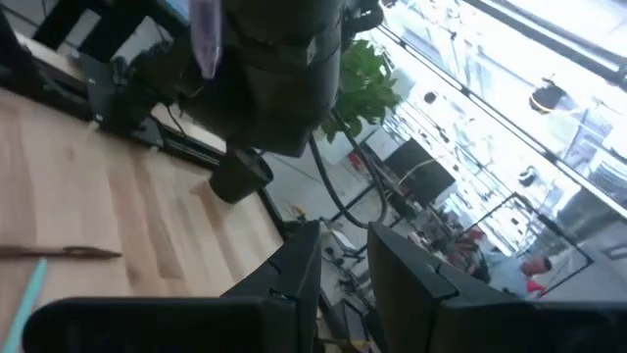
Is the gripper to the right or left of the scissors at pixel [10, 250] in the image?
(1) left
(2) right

2

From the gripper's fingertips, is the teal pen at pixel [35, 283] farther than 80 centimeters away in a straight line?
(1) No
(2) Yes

1

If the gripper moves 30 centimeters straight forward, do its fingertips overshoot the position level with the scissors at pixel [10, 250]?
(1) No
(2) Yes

2

